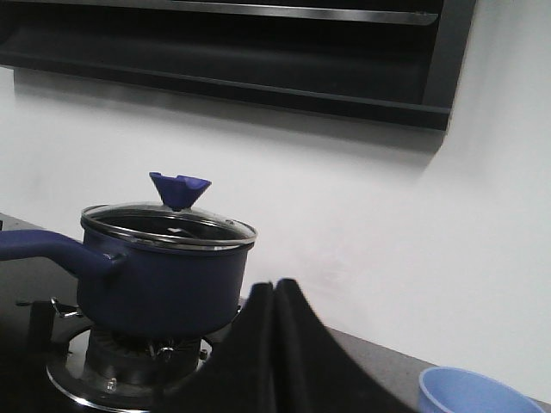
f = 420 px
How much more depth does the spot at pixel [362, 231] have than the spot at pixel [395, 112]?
Around 3.5 inches

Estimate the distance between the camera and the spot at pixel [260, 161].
Around 26.6 inches

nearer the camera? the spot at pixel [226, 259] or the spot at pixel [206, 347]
The spot at pixel [226, 259]

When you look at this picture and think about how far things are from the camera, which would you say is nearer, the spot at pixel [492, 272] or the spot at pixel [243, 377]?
The spot at pixel [243, 377]

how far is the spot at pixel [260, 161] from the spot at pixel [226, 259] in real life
Around 12.4 inches

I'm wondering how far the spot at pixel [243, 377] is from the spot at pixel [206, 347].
Around 17.2 inches

